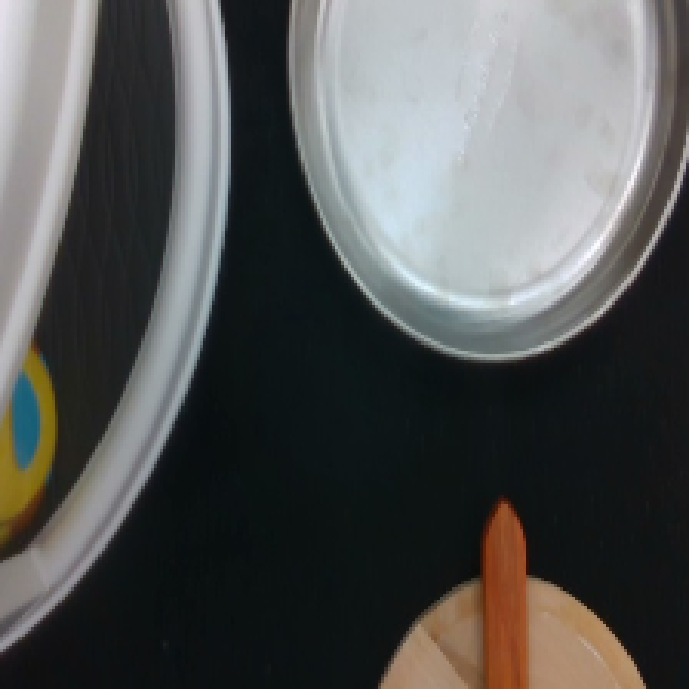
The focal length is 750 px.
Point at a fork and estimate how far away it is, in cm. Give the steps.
Pixel: (505, 592)
Endpoints: (484, 595), (524, 595)
Size in the image = 524 − 484 = 40 px
Actual size ≈ 1.6 cm
Depth = focal length × actual size ÷ size in the image = 750 × 1.6 ÷ 40 = 30.0 cm
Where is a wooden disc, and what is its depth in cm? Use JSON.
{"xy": [570, 647], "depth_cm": 31.4}
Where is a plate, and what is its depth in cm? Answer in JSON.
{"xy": [493, 161], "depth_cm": 32.0}
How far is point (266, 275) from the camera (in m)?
0.319
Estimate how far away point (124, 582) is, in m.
0.315
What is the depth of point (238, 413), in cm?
31.7
